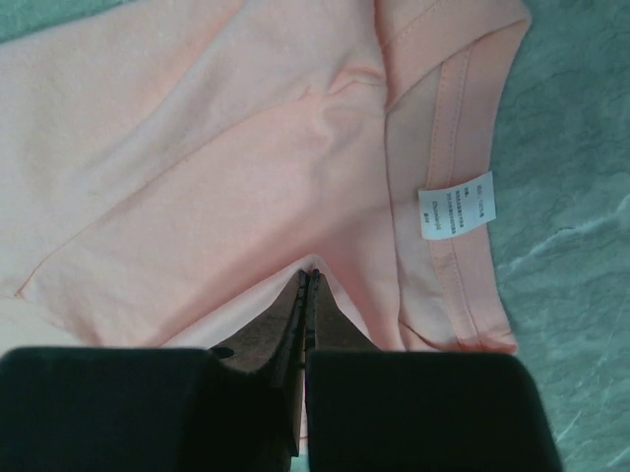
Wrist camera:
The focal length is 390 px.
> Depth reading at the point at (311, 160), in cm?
17.9 cm
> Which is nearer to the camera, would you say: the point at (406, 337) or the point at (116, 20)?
the point at (116, 20)
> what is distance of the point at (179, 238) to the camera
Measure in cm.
20.2 cm
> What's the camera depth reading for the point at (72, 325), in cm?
23.3 cm
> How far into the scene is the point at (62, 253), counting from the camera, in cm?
21.1 cm
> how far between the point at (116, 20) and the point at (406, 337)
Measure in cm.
20.7 cm
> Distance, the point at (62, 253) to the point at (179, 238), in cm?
7.0 cm
